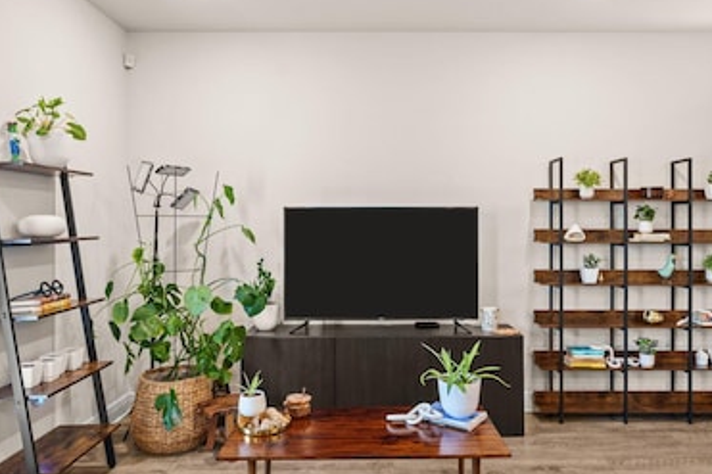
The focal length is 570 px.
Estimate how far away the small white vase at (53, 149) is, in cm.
279.1
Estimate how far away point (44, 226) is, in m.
2.747
